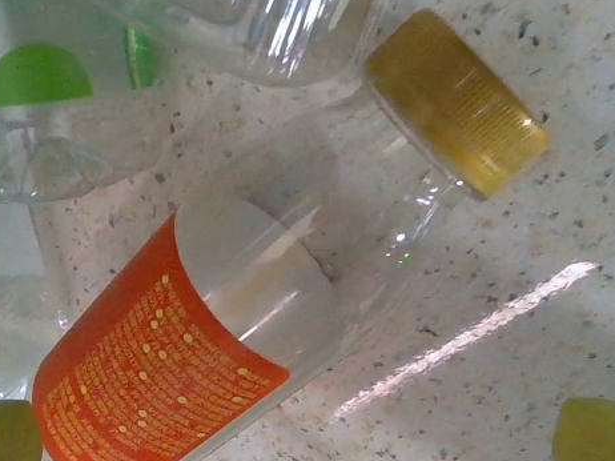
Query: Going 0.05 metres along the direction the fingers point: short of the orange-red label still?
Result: nope
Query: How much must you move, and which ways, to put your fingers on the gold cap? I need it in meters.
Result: 0.025 metres to the right, 0.055 metres up and 0.029 metres forward in the gripper frame.
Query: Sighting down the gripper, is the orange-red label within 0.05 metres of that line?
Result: yep
